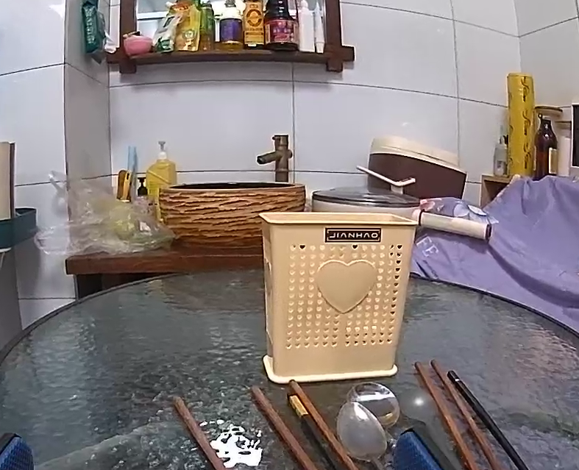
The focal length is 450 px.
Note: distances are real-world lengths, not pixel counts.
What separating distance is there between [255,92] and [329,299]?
115.1 centimetres

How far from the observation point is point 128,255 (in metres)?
1.008

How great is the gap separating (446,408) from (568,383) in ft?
0.618

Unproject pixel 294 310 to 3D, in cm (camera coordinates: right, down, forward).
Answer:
(0.5, 6.8, 41.1)

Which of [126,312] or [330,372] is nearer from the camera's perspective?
[330,372]

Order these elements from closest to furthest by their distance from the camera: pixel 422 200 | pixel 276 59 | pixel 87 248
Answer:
pixel 87 248 < pixel 422 200 < pixel 276 59

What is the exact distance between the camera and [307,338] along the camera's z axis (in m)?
0.420

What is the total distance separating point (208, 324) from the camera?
0.579 meters

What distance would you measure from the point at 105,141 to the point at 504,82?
1.442 m

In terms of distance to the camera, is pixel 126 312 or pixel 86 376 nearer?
pixel 86 376

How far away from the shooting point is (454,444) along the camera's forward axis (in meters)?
0.319

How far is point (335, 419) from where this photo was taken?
358 mm

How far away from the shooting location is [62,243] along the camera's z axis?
0.960 meters

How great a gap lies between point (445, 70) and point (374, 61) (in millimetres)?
272

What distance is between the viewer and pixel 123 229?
1050 mm

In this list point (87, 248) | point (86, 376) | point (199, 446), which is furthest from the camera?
point (87, 248)

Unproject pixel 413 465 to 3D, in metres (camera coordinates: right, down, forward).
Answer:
(0.032, 0.054, 0.097)

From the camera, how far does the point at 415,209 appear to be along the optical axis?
1089 millimetres

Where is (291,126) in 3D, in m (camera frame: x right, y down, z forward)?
(0.014, -0.355, 1.457)

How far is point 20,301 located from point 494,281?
1.188m

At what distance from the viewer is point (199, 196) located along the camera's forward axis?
103.3 cm

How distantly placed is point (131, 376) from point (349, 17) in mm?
1400
